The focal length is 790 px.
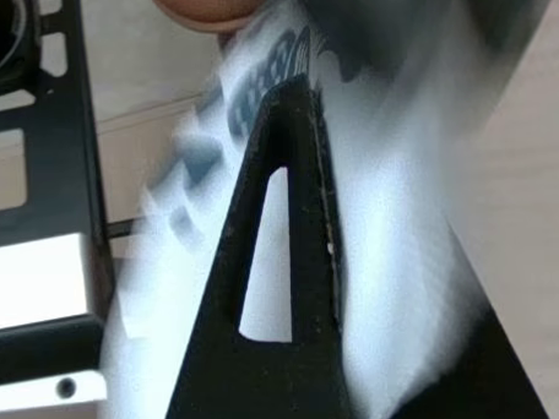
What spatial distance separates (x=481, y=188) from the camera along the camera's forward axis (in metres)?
0.314

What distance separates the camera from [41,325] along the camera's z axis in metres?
0.498

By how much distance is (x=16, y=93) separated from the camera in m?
0.555

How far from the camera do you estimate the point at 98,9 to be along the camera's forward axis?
1385 millimetres

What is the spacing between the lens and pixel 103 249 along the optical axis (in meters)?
0.522

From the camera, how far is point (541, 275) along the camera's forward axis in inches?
11.94

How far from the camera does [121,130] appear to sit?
1302mm

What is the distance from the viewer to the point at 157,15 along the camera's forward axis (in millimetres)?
1346

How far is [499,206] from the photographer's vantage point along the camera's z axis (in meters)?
0.311
